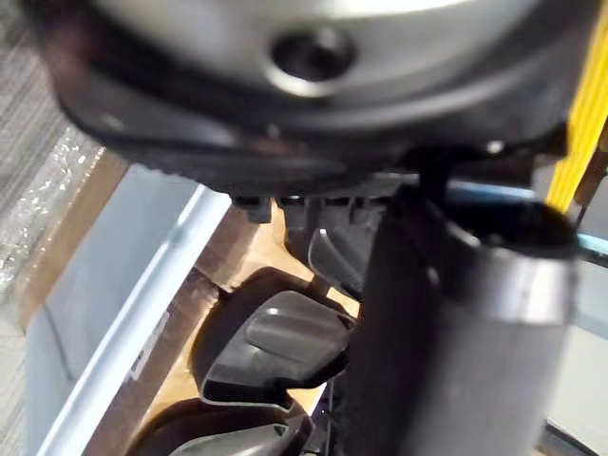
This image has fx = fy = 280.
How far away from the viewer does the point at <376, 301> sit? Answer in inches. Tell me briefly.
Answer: About 2.3 inches.
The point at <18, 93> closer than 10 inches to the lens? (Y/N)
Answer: N
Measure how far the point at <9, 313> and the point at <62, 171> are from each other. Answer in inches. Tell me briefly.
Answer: Approximately 13.9 inches.
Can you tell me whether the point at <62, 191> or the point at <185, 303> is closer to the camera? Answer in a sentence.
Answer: The point at <185, 303> is closer.
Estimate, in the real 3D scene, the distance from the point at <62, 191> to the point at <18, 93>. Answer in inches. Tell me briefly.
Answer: roughly 7.7 inches
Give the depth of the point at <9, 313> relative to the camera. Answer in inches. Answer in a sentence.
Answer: I'd estimate 24.9 inches.
